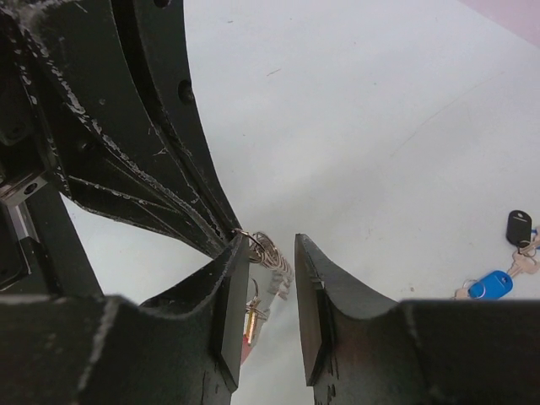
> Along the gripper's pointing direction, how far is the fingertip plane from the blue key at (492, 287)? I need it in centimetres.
5.5 cm.
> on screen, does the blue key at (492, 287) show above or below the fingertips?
Below.
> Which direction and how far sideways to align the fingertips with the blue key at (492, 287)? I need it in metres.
Right: 0.211 m.
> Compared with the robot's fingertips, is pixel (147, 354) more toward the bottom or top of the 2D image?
Bottom.
